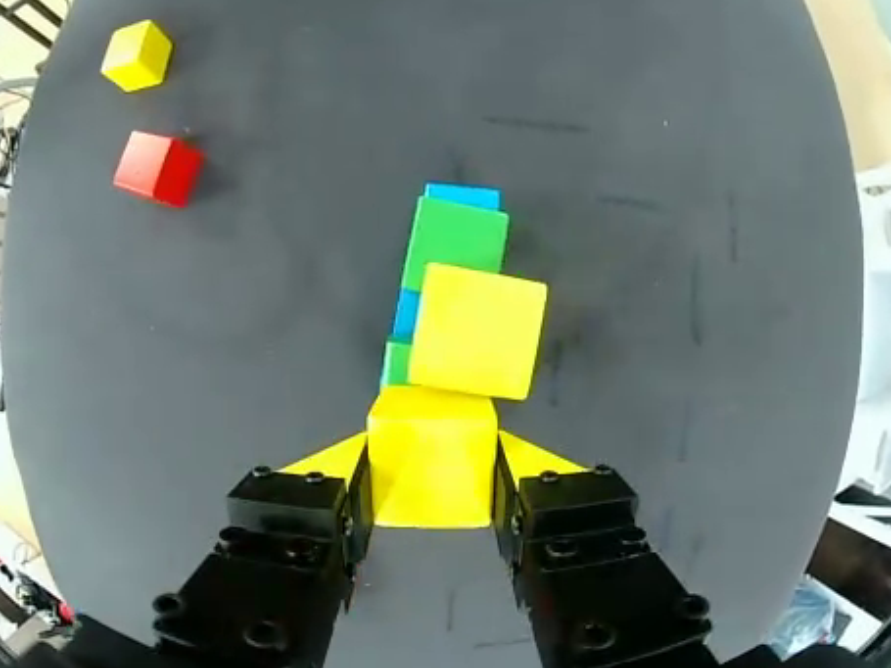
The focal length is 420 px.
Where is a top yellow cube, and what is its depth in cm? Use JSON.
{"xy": [474, 332], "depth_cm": 9.8}
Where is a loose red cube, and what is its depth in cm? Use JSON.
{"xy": [157, 165], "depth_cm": 14.9}
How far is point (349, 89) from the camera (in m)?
0.18
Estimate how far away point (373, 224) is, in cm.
18.4
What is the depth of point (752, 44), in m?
0.20
